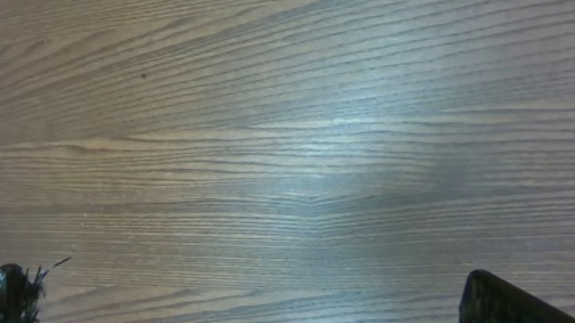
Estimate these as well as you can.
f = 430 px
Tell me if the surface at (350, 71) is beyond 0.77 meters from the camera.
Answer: no
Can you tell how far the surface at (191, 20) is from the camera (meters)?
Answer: The camera is 0.438 meters from the surface at (191, 20).
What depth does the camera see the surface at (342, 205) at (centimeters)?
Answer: Roughly 41.7 centimeters.
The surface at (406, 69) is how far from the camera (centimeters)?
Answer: Roughly 40.2 centimeters from the viewpoint.
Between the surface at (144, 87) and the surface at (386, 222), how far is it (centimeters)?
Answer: Around 28.2 centimeters.
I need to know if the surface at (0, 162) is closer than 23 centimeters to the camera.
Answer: no
